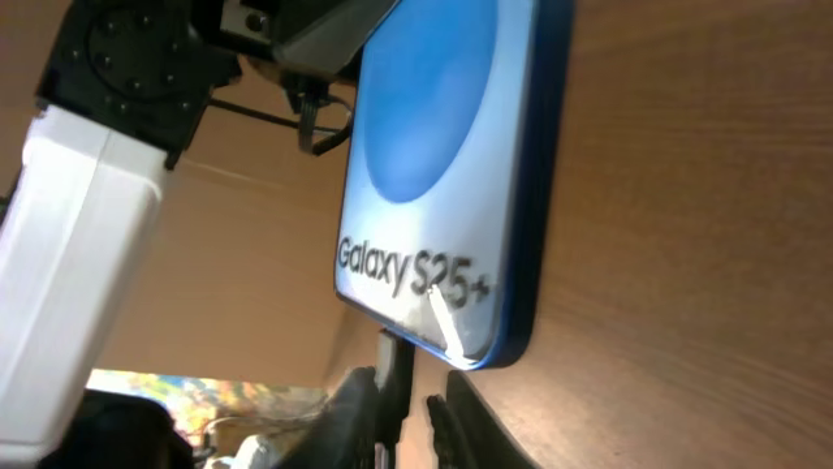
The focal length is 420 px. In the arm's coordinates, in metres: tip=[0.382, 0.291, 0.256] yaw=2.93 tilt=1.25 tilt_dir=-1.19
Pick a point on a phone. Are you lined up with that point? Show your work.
Phone: pixel (449, 180)
Spot straight below the gripper: (411, 388)
Offset right in the picture ≈ 0.034 m
Offset up in the picture ≈ 0.032 m
Picture right, in the arm's axes = (cos(yaw), sin(yaw)) = (cos(2.93), sin(2.93)) = (-0.978, 0.210)
Picture up, in the arm's axes = (-sin(yaw), cos(yaw)) = (-0.210, -0.978)
Move = offset right × picture right + offset up × picture up = 0.034 × (-0.978, 0.210) + 0.032 × (-0.210, -0.978) = (-0.040, -0.024) m
New position = tip + move = (0.382, 0.291) + (-0.040, -0.024) = (0.342, 0.267) m
Length of the move = √((-0.040)² + (-0.024)²) = 0.047 m
Lined up (within 0.02 m)? 0.047 ≥ 0.02, so no
